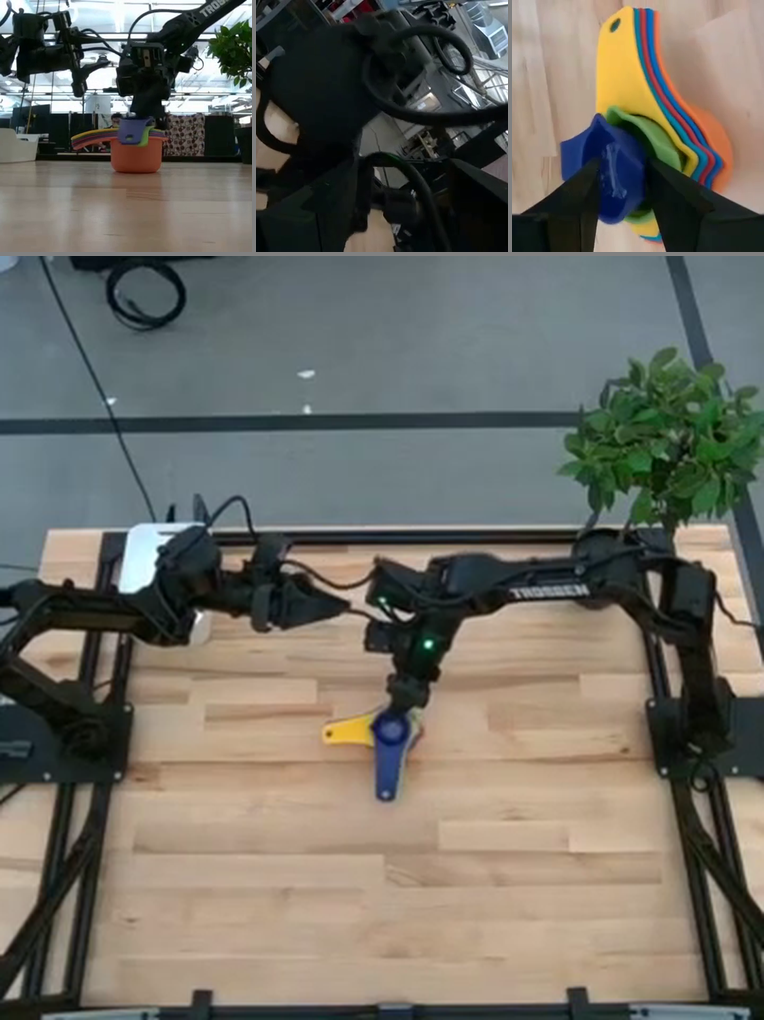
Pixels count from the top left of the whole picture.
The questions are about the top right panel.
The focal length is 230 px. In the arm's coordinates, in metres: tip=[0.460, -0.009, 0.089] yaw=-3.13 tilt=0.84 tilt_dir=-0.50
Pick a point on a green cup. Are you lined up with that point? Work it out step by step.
Green cup: pixel (658, 143)
Where the gripper would land, going straight down: (626, 164)
Error right in the picture ≈ 0.011 m
Error up in the picture ≈ 0.011 m
Picture right, in the arm's axes = (cos(yaw), sin(yaw)) = (cos(-3.13), sin(-3.13)) = (-1.000, -0.012)
Picture up, in the arm's axes = (-sin(yaw), cos(yaw)) = (0.012, -1.000)
Move = error right × picture right + error up × picture up = 0.011 × (-1.000, -0.012) + 0.011 × (0.012, -1.000) = (-0.011, -0.011) m
Goal = tip + move = (0.460, -0.009) + (-0.011, -0.011) = (0.449, -0.020) m
Distance to move = √((-0.011)² + (-0.011)²) = 0.016 m
Lined up (within 0.02 m)? 0.016 < 0.02, so yes
